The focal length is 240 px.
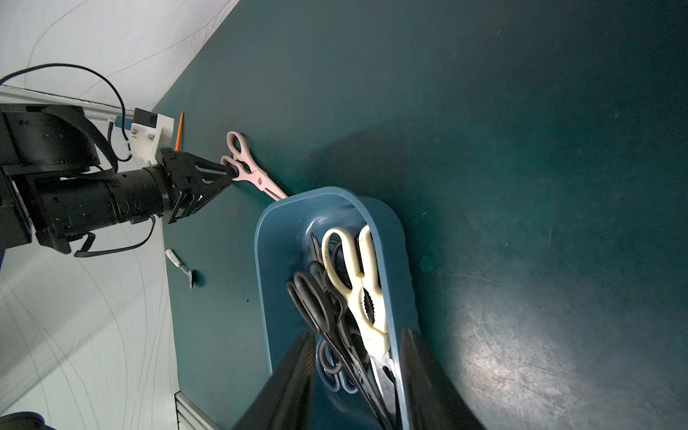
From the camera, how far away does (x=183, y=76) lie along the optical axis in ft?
1.717

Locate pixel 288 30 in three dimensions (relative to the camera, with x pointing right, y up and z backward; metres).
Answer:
(-0.078, 0.222, -0.317)

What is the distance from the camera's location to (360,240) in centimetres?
22.5

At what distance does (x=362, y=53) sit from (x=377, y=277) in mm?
212

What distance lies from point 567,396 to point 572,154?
155mm

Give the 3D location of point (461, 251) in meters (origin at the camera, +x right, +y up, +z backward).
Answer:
(0.096, -0.032, -0.202)

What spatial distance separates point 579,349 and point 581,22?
0.199 m

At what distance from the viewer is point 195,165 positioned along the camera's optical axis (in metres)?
0.328

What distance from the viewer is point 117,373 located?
0.574 metres

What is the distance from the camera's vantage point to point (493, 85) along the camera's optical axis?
18.3 centimetres

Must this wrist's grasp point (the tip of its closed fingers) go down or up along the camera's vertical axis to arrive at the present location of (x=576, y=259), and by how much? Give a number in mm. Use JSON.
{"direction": "up", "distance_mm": 21}

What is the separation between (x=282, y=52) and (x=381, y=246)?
0.294m

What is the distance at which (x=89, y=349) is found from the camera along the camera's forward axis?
542 millimetres

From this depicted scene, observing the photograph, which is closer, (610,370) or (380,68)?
(610,370)

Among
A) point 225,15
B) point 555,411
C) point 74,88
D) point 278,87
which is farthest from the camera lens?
point 74,88

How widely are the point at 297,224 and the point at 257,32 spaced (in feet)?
0.924

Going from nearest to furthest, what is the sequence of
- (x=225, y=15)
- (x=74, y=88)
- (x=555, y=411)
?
(x=555, y=411), (x=225, y=15), (x=74, y=88)

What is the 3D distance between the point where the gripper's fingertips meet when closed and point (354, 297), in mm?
145

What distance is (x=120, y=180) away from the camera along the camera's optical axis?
0.268 m

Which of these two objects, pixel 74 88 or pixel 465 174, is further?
pixel 74 88

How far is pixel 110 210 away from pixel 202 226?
24.5 cm

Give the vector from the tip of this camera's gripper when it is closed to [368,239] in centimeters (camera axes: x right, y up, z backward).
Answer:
(1.9, 2.7, -12.8)

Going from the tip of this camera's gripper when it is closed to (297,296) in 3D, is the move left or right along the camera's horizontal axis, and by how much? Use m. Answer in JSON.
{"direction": "left", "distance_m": 0.059}

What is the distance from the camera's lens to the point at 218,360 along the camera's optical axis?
488 mm

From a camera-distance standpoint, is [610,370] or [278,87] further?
[278,87]

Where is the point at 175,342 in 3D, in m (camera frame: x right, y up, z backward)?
(-0.457, -0.325, -0.639)

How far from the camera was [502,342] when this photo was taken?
18.8 cm
